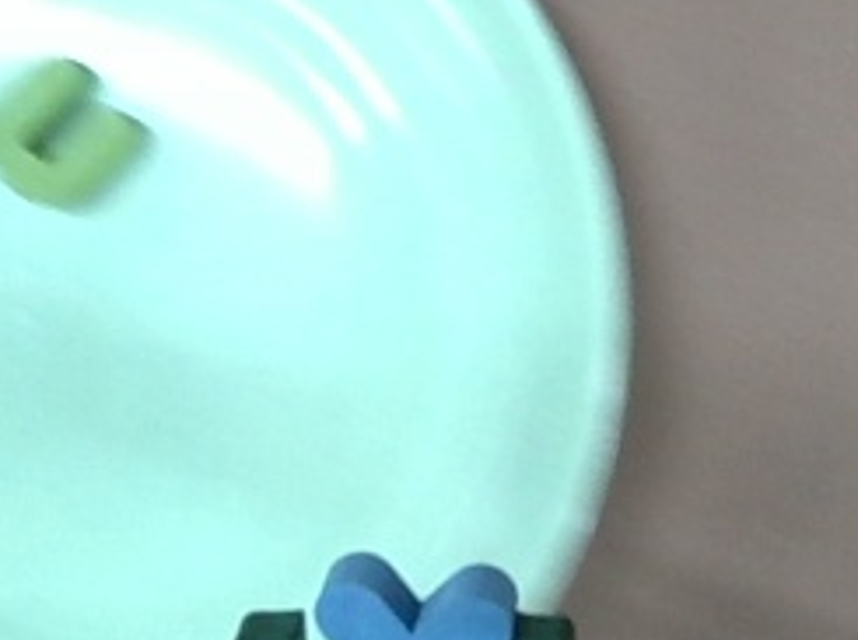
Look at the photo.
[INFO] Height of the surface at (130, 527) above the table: 0 centimeters
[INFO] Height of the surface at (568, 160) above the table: 2 centimeters
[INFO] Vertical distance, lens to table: 25 centimeters
